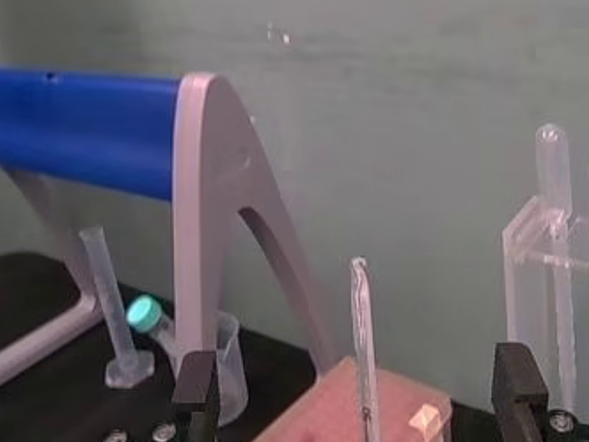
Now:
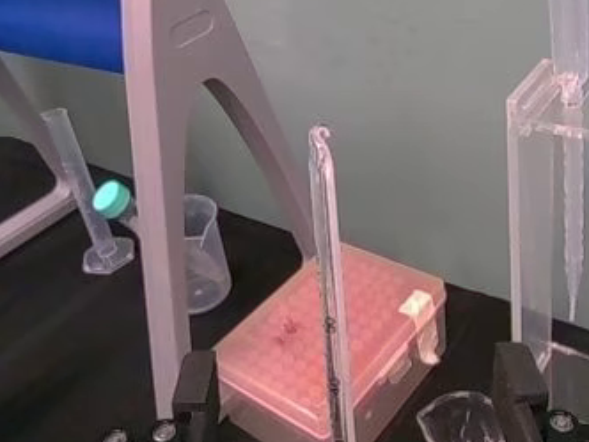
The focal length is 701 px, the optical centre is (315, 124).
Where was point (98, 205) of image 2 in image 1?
[132, 318]
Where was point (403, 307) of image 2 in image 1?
[413, 421]
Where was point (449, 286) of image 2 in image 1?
[454, 402]
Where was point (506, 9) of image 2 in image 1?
[503, 143]
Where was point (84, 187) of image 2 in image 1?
[113, 301]
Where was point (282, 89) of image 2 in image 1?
[293, 211]
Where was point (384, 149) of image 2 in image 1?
[389, 271]
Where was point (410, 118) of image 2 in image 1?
[415, 241]
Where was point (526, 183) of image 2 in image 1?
[521, 305]
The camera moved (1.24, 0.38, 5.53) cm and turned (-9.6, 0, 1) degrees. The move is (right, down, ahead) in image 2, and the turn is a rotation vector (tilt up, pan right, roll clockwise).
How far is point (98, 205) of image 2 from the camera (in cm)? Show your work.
Match in image 1: (132, 318)
Lens distortion: small
Corrected for the turn = (132, 318) rotated by (9.6, 0, -1) degrees = (140, 199)
Disparity in x = 140 - 98 = 42 px
Pixels from centre = 140 - 315 = -175 px
Depth = (focal length × move right - pixels from centre × move ahead) / disparity = (701 × 1.24 - (-175) × 5.53) / 42 = (869.24 - (-967.75)) / 42 = 1836.99 / 42 = 43.7 cm
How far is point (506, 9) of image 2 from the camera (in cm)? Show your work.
Match in image 1: (503, 143)
Lens distortion: small
Corrected for the turn = (503, 143) rotated by (9.6, 0, -1) degrees = (504, 22)
Disparity in y = 22 - 9 = 13 px
Pixels from centre = 22 - 124 = -102 px
Depth = (focal length × move down - pixels from centre × move ahead) / disparity = (701 × 0.38 - (-102) × 5.53) / 13 = (266.38 - (-564.06)) / 13 = 830.44 / 13 = 63.9 cm
